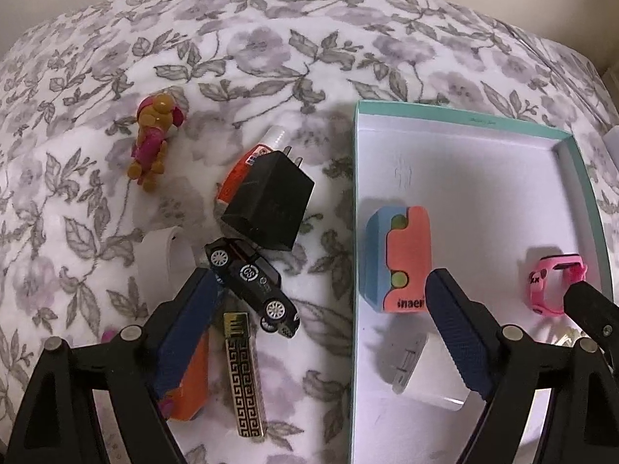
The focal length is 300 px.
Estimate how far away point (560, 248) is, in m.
0.20
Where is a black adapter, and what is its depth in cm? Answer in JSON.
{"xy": [267, 207], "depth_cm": 17.1}
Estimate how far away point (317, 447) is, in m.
0.14
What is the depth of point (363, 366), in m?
0.16
